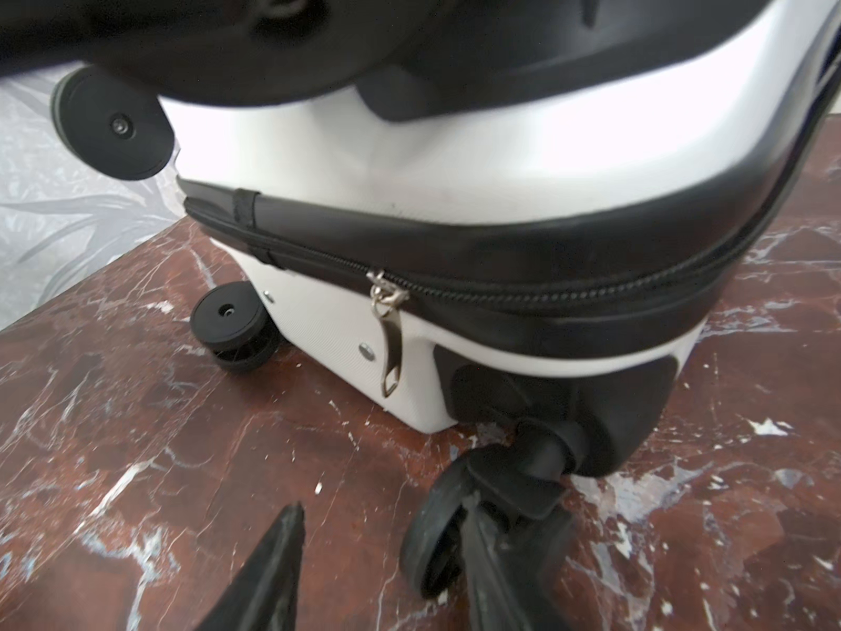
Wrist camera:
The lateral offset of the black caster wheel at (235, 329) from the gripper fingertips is 4 in to the left.
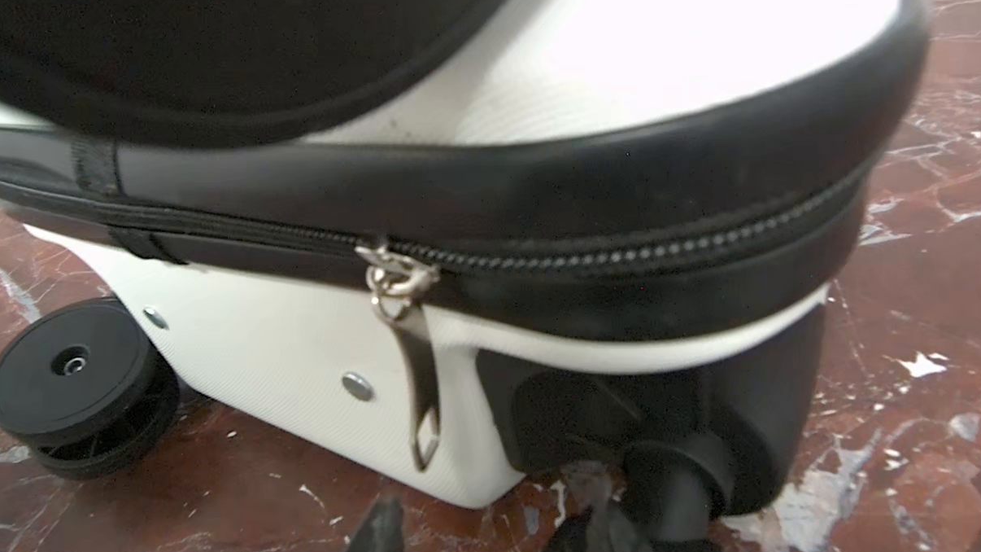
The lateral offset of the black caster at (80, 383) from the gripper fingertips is 6 in to the left.
